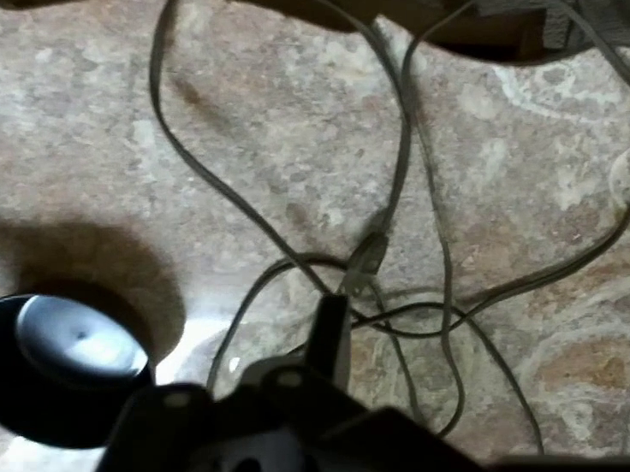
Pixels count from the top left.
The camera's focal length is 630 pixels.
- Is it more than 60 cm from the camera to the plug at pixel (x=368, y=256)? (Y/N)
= N.
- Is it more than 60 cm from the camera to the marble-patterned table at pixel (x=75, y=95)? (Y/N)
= N.
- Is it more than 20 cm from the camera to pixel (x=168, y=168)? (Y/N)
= Y.
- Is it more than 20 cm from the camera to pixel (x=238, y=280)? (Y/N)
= Y.
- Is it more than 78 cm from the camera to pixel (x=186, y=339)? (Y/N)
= N.
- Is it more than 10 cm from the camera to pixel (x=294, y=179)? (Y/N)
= Y.
